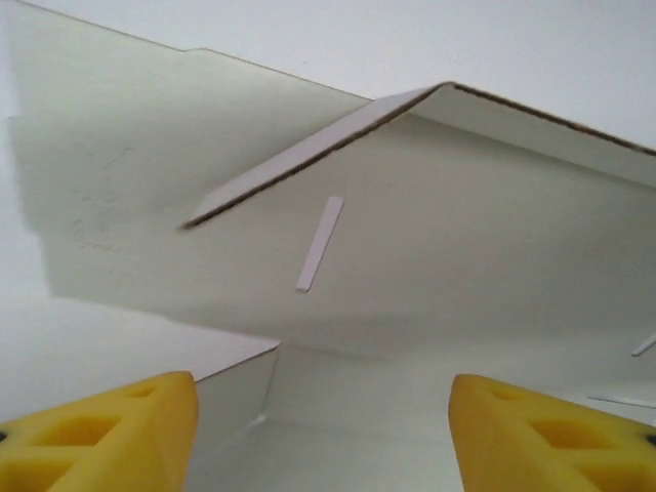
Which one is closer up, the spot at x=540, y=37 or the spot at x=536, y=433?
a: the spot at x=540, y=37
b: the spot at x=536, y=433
b
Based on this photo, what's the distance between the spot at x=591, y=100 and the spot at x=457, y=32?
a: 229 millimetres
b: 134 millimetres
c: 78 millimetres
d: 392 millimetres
b
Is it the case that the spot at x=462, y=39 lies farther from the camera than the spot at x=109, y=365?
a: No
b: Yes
b
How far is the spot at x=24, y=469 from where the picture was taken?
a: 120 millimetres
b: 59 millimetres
b
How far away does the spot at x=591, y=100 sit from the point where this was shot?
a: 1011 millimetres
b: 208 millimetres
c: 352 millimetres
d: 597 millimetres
c
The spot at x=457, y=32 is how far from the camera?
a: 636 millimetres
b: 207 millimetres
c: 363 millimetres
c
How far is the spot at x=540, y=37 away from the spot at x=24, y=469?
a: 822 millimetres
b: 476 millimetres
b
